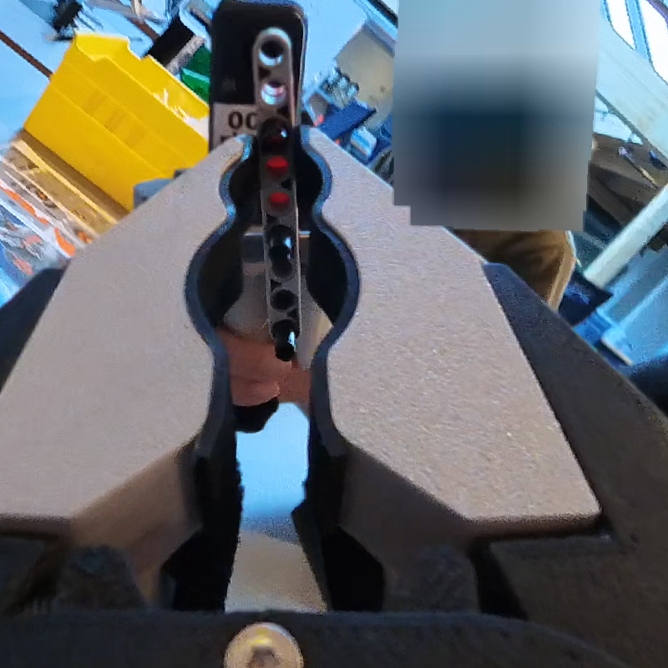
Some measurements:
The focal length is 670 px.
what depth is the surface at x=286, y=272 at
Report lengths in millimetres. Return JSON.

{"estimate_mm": 147}

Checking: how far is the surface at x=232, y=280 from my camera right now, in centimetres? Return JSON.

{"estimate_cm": 10.9}

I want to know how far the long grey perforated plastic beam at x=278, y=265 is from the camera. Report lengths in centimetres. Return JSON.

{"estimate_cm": 14.6}

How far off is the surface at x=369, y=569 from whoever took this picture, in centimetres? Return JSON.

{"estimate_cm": 39.0}

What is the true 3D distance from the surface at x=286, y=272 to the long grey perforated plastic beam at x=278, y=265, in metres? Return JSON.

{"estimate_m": 0.003}

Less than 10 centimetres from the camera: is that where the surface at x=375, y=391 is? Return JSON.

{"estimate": true}

